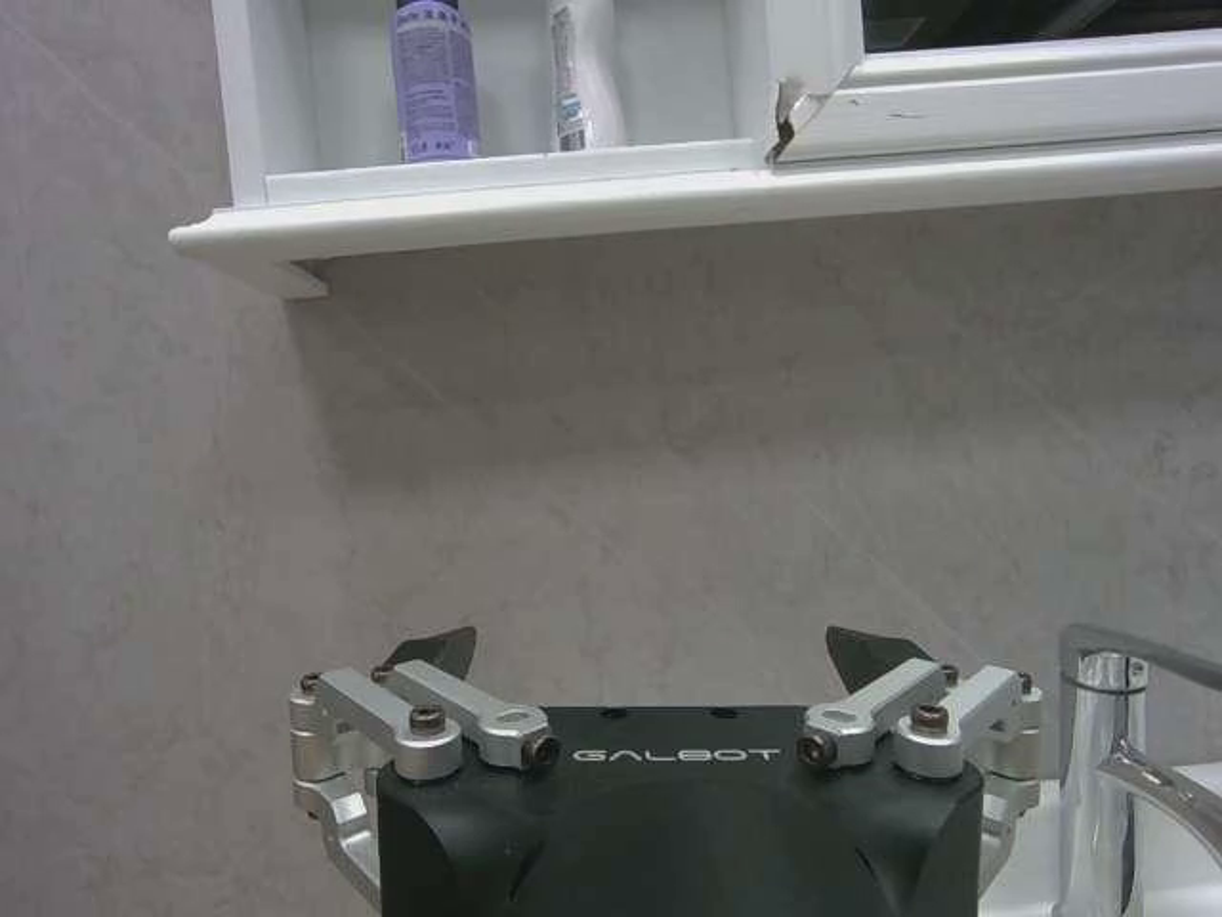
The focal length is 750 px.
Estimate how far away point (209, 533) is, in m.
0.49
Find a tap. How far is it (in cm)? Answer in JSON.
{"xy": [1110, 772], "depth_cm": 41.3}
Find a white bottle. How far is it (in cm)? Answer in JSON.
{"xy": [575, 119], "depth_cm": 43.5}
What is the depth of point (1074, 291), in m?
0.50
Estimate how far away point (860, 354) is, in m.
0.50
